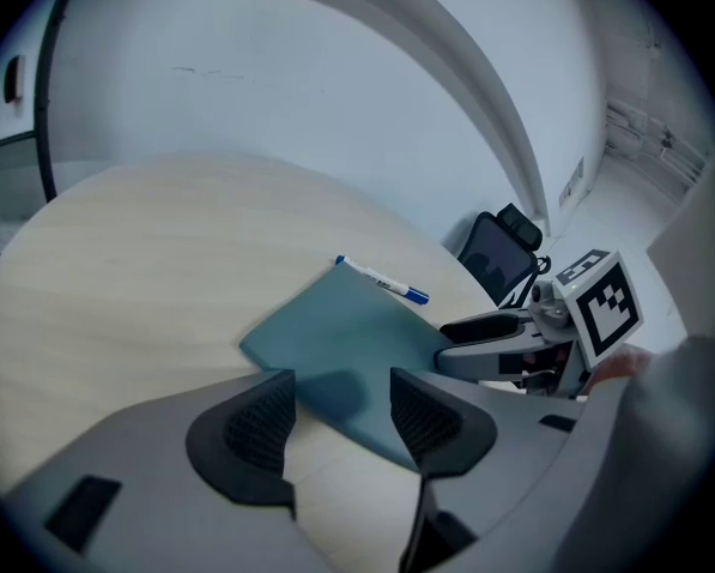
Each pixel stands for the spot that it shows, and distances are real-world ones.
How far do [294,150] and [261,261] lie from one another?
2.106 feet

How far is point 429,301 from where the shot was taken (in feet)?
0.946

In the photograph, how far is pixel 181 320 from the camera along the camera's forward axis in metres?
0.102

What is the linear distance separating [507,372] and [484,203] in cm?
153.2

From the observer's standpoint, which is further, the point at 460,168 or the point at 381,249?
the point at 460,168

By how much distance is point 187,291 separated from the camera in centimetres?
11.8

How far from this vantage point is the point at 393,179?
0.814 metres

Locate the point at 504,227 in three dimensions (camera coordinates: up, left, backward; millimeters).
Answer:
(416, -1050, -1061)

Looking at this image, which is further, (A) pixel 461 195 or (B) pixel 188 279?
(A) pixel 461 195

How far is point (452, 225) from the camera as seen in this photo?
1.232 m

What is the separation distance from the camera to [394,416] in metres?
0.088

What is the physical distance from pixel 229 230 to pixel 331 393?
22.0cm

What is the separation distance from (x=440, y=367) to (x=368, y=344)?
0.292 ft

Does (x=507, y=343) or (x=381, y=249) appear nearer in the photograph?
(x=507, y=343)

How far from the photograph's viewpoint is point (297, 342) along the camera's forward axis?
0.390ft

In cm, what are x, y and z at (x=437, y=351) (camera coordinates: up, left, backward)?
(-6.8, -8.4, -17.5)

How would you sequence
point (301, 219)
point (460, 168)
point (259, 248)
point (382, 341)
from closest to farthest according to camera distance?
point (382, 341) < point (259, 248) < point (301, 219) < point (460, 168)

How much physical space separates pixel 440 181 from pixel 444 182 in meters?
0.043

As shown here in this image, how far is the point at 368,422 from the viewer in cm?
10.6

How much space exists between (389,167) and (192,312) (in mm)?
919

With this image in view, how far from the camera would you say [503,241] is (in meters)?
1.087

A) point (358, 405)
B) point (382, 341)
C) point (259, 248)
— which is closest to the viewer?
point (358, 405)

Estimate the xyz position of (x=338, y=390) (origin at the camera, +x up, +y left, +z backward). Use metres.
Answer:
(-0.069, 0.012, -0.111)
